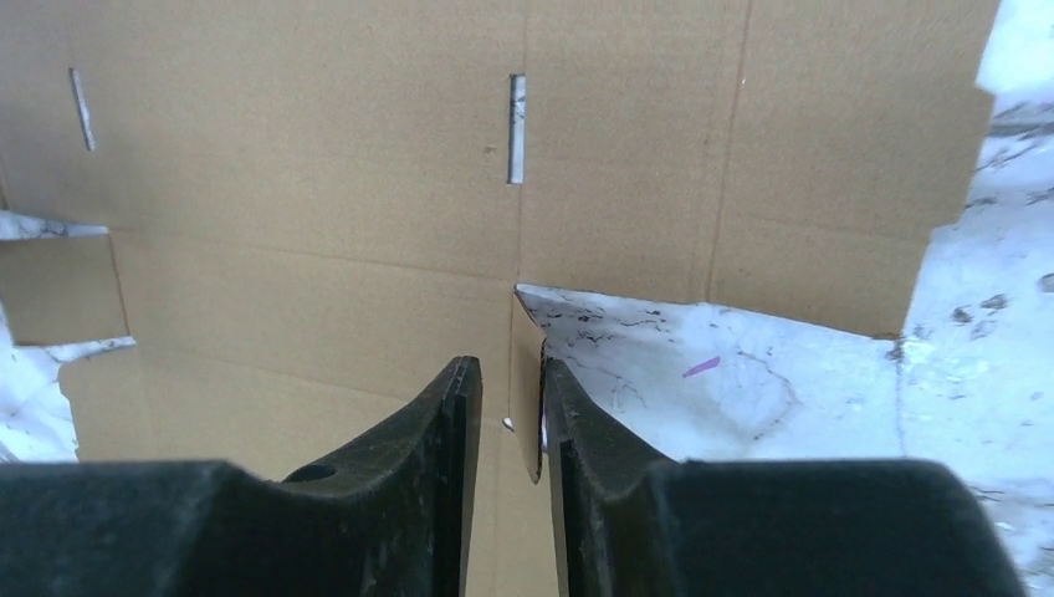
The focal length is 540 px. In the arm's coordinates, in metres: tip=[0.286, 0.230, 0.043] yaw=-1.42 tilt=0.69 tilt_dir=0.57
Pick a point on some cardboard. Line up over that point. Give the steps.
Cardboard: pixel (756, 131)
Where the gripper would land: (529, 351)
Gap right in the picture ≈ 0.059 m
Gap up in the picture ≈ 0.063 m
Picture right, in the arm's axes = (cos(yaw), sin(yaw)) = (cos(-1.42), sin(-1.42)) = (0.150, -0.989)
Picture up, in the arm's axes = (-sin(yaw), cos(yaw)) = (0.989, 0.150)
Move = gap right · picture right + gap up · picture up = 0.059 · (0.150, -0.989) + 0.063 · (0.989, 0.150) = (0.071, -0.049) m
Goal = tip + move = (0.286, 0.230) + (0.071, -0.049) = (0.357, 0.181) m
Length of the move = √(0.071² + (-0.049)²) = 0.086 m
Already lined up (within 0.02 m)? 0.086 ≥ 0.02, so no
